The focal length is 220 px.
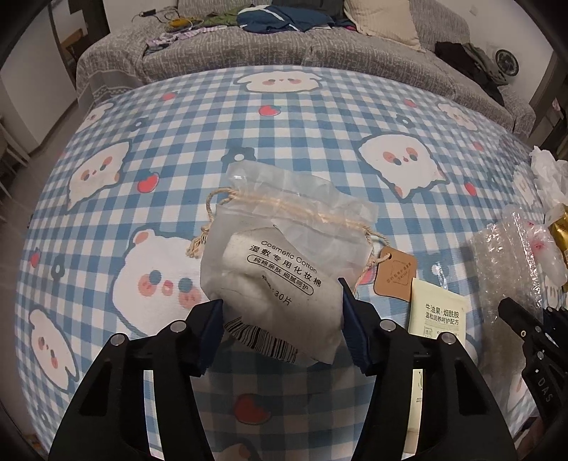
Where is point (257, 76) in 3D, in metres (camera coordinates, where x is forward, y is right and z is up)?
(0.250, -0.035, 0.221)

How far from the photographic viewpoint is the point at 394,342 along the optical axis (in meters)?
0.064

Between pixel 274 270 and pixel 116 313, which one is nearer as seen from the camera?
pixel 274 270

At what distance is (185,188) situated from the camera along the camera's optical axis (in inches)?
6.42

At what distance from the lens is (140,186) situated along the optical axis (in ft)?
0.538

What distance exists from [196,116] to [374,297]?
0.806ft

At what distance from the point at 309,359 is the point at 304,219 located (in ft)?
0.256

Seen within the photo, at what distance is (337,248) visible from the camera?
12.5cm

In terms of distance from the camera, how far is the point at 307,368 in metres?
0.112

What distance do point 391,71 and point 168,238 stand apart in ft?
2.878

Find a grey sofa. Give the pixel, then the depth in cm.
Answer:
(284,50), 53.0 cm

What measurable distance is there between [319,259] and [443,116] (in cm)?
34.1

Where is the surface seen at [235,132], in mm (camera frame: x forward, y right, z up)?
(193, -45, 97)

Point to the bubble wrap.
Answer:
(504, 262)

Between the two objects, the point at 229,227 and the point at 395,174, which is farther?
the point at 395,174

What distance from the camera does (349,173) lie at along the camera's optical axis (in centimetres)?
17.5

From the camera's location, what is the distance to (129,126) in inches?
8.08

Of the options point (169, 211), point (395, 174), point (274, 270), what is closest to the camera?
point (274, 270)

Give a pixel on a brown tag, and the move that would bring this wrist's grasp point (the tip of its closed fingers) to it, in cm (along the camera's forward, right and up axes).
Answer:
(396, 275), offset (0.5, 8.0, 0.5)

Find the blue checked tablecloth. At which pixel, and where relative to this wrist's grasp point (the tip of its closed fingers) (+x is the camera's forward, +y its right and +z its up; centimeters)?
[320, 124], offset (7.1, 3.9, 14.6)

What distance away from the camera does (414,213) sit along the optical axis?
0.529 feet
